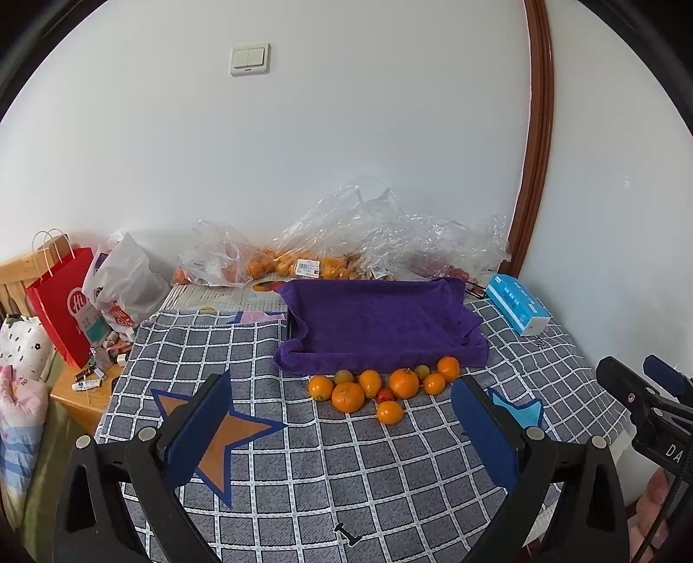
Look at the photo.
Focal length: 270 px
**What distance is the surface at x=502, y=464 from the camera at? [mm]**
Roughly 60 millimetres.

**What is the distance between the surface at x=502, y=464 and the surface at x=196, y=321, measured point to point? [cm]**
Around 48.3 centimetres, point to point.

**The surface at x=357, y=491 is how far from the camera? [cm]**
I'd estimate 23.1 centimetres.

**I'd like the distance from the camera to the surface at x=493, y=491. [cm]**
The camera is 22.1 centimetres from the surface at x=493, y=491.

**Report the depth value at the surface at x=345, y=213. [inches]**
I'd estimate 22.4 inches.

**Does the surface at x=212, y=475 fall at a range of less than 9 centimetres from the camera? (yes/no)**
No

